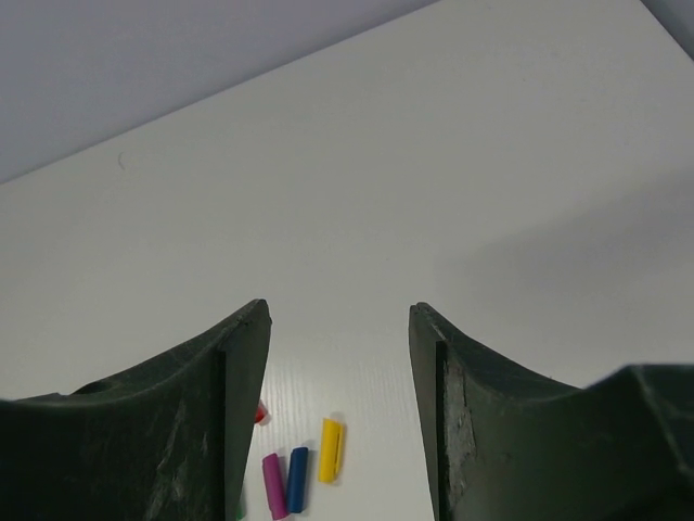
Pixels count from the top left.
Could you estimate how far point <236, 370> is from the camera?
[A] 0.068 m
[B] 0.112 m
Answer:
B
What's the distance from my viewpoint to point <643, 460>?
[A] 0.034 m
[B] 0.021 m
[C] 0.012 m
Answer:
A
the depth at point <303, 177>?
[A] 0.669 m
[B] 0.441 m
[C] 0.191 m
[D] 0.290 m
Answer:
B
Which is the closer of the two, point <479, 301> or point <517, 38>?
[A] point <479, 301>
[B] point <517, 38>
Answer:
A
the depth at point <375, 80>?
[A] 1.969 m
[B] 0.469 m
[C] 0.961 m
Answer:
B
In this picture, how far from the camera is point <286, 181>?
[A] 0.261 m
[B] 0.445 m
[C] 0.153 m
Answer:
B
